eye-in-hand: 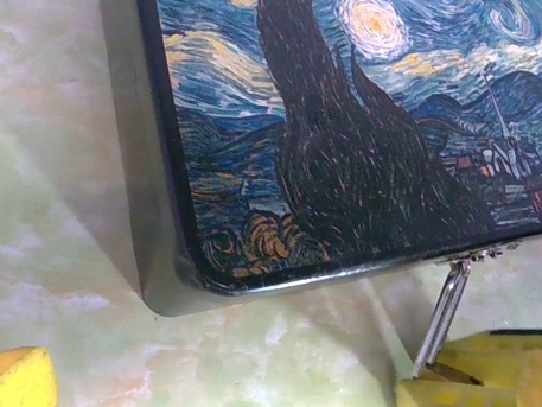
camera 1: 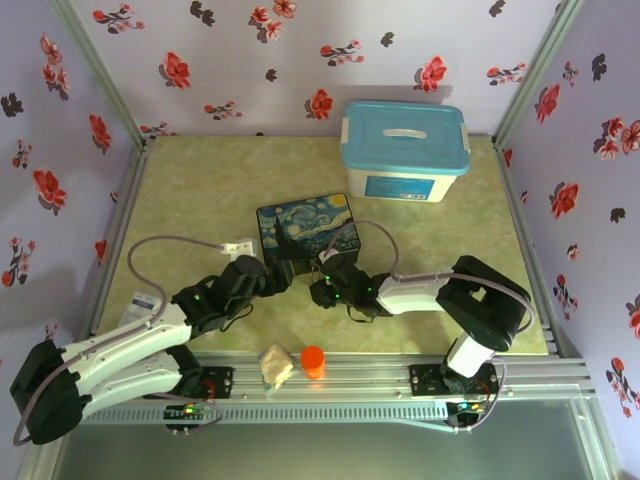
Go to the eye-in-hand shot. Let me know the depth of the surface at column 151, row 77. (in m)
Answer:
0.135
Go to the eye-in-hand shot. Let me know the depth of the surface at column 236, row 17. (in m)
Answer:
0.152
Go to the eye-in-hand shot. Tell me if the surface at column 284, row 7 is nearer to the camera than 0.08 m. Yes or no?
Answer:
no
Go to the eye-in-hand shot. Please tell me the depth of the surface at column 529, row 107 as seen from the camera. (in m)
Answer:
0.199
